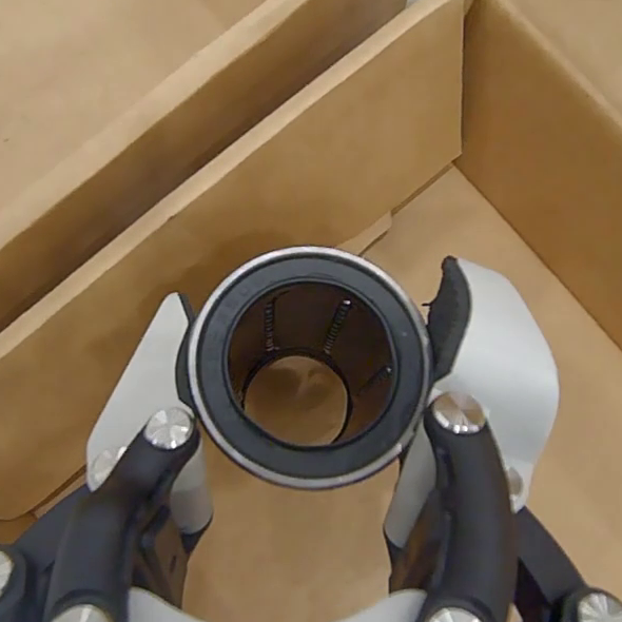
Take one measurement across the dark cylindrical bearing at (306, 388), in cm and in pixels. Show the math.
Actual size ≈ 4.7 cm
Edges: (297, 487), (319, 248)
Apparent size = sqrt((319 - 297)^2 + (487 - 248)^2) = 240 px
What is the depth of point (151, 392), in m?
0.097
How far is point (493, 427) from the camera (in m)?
0.088
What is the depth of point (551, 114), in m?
0.130
